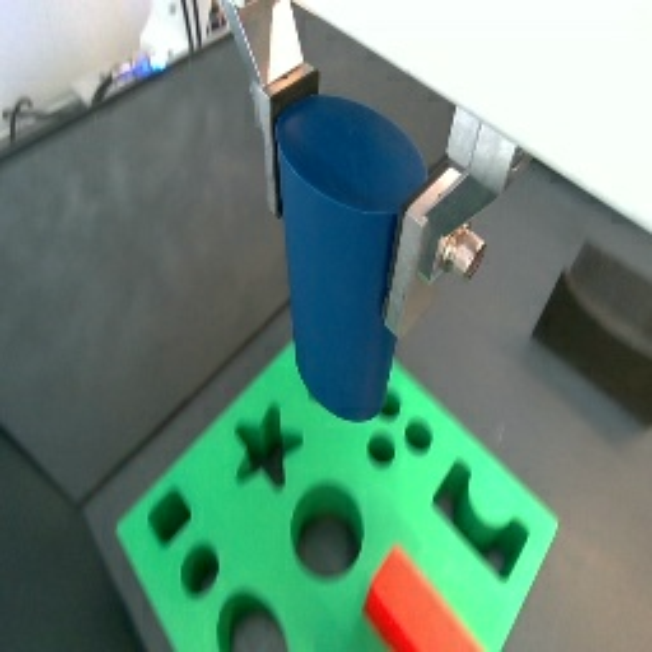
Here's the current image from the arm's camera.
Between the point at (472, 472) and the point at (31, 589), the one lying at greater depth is the point at (472, 472).
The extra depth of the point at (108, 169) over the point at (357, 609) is 3.6in.
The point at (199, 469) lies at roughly 12.3in from the camera.
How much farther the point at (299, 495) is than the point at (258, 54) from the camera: 6.6in.
